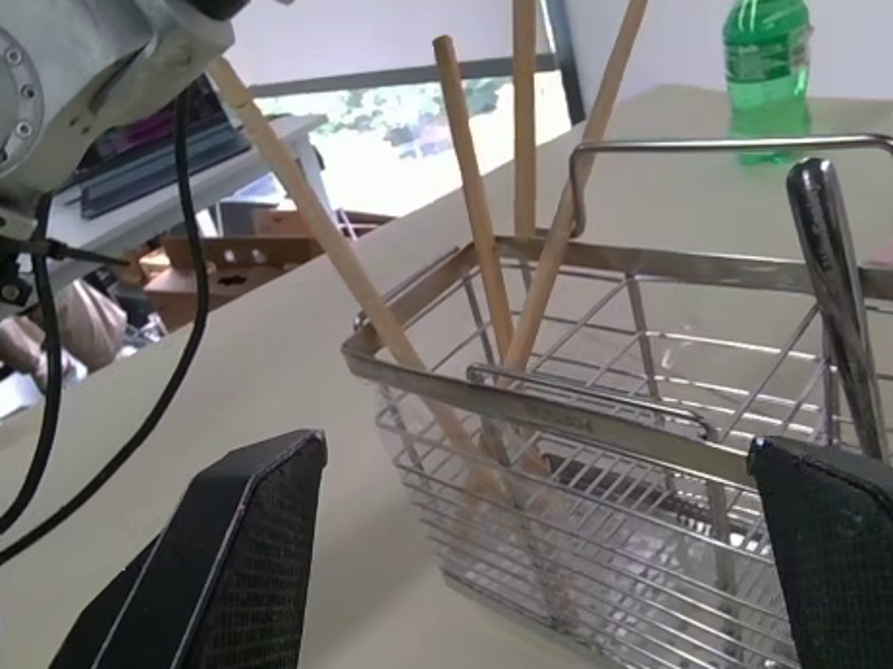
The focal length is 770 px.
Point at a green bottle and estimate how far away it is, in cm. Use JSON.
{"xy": [770, 20], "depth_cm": 58.6}
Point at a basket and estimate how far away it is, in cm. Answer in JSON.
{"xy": [585, 440], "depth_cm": 20.5}
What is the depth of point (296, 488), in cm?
8.9
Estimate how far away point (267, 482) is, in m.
0.079
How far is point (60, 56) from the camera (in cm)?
23.4
